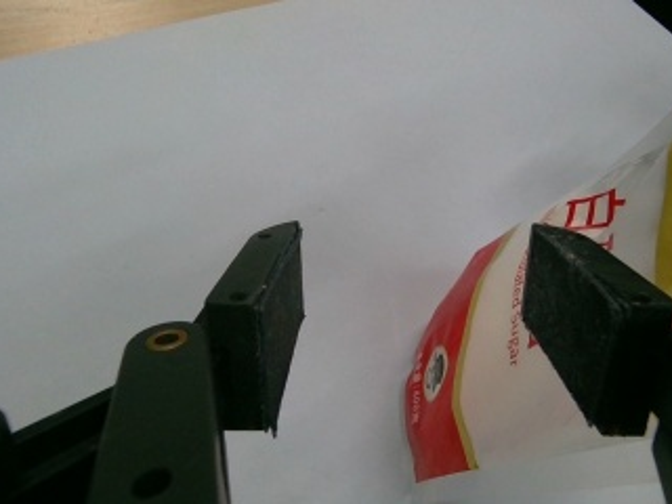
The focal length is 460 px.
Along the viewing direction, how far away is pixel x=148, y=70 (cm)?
The picture puts pixel x=148, y=70 at a depth of 27.7 centimeters.

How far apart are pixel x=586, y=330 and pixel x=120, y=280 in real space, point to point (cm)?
The distance of pixel x=586, y=330 from pixel x=120, y=280 is about 19.5 centimeters.

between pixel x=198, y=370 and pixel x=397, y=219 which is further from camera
Measured from the camera, the farther of pixel x=198, y=370 and pixel x=397, y=219 is pixel x=397, y=219.

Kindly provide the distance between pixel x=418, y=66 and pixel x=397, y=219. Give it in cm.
From pixel x=418, y=66 to pixel x=397, y=219 it is 14.7 centimeters.

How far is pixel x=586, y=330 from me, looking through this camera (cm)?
The distance between the lens and pixel x=586, y=330 is 7.6 centimeters.

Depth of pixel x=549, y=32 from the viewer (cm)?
From the viewpoint of this photo, pixel x=549, y=32 is 41.7 centimeters away.

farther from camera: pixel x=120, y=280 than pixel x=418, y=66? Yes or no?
No.

